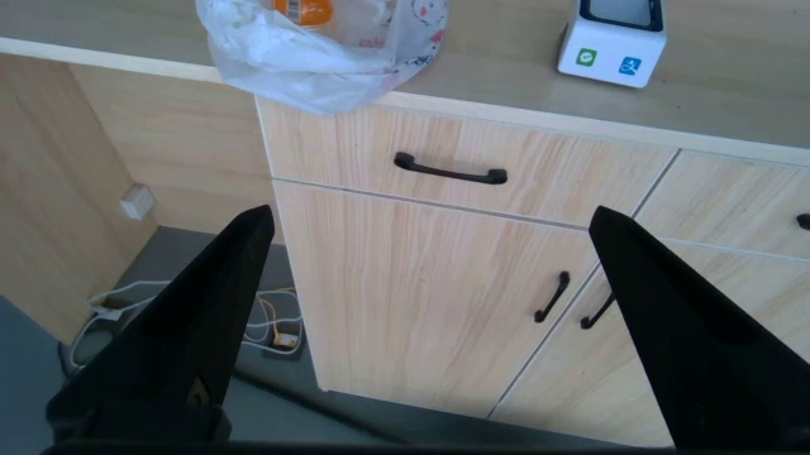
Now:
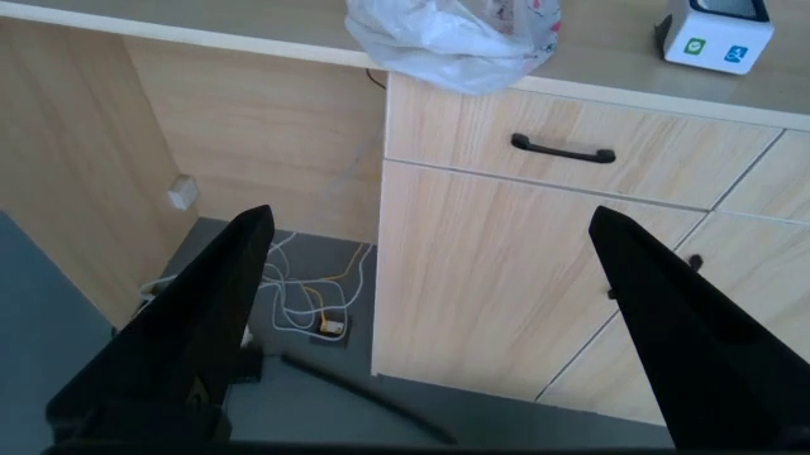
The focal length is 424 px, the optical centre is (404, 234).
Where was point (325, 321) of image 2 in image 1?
[279, 334]
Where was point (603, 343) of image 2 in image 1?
[541, 364]
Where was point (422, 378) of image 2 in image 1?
[370, 394]
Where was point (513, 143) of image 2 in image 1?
[396, 163]
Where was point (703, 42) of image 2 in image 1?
[594, 53]
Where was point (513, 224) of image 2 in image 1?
[420, 245]
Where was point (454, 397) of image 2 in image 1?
[406, 414]
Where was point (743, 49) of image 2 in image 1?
[637, 61]
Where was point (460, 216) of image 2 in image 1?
[364, 237]
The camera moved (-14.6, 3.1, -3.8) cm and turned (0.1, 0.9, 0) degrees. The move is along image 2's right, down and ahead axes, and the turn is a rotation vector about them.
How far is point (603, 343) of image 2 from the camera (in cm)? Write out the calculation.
Same point in image 1: (541, 364)
Lens distortion: small
Corrected for the turn = (541, 364) rotated by (-0.1, -0.9, 0) degrees = (534, 364)
Shift in x = 534 - 603 = -69 px
Pixels from centre = 534 - 404 = 130 px
Depth = (focal length * move right - pixels from centre * move ahead) / shift = (424 * (-14.6) - 130 * (-3.8)) / (-69) = (-6190.4 - (-494)) / (-69) = -5696.4 / (-69) = 82.6 cm
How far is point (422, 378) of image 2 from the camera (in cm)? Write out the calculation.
Same point in image 1: (370, 394)
Lens distortion: small
Corrected for the turn = (370, 394) rotated by (-0.1, -0.9, 0) degrees = (363, 395)
Shift in x = 363 - 422 = -59 px
Pixels from centre = 363 - 404 = -41 px
Depth = (focal length * move right - pixels from centre * move ahead) / shift = (424 * (-14.6) - (-41) * (-3.8)) / (-59) = (-6190.4 - 155.8) / (-59) = -6346.2 / (-59) = 107.6 cm
